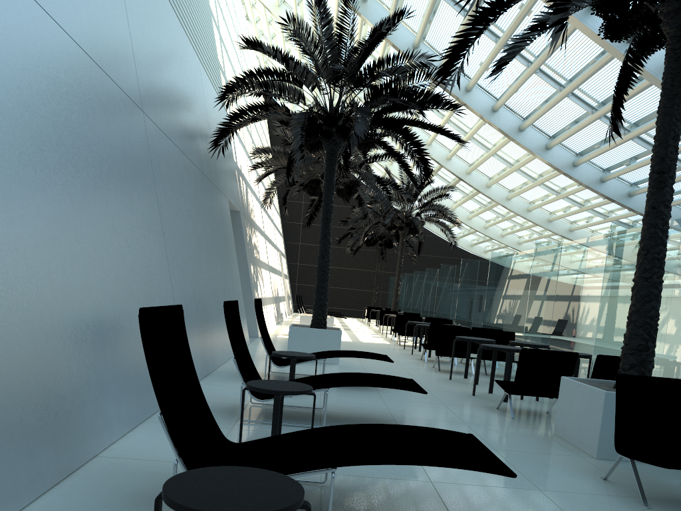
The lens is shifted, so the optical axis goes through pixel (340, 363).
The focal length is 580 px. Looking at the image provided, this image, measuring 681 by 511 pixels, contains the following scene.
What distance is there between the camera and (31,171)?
377 cm

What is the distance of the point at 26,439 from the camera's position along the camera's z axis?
3.28 metres

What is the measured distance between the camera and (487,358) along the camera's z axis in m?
11.9

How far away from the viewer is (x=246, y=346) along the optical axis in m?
6.40

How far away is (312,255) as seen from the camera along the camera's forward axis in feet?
117

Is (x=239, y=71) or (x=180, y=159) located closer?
(x=180, y=159)

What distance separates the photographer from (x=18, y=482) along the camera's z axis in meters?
3.14

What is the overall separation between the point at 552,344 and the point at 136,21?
27.6 feet

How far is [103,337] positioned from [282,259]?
26887mm

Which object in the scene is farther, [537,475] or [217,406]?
[217,406]

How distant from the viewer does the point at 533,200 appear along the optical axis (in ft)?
75.3

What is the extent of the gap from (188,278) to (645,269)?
555 centimetres

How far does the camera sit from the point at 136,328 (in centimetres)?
544

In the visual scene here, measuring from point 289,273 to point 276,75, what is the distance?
82.0ft

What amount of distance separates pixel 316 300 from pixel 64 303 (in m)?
7.58

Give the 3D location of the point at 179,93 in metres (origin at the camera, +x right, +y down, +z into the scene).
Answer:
(-2.51, -4.21, 9.05)

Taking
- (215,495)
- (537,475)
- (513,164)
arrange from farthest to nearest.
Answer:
(513,164), (537,475), (215,495)

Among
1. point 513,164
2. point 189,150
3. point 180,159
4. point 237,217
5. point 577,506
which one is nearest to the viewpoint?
point 577,506

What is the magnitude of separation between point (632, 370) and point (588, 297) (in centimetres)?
409

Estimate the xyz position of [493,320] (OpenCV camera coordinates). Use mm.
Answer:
(3657, -1027, 13832)

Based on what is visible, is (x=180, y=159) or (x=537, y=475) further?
(x=180, y=159)

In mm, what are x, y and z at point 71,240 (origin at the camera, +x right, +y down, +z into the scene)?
(-1971, -900, 4249)

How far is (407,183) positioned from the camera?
22946 mm
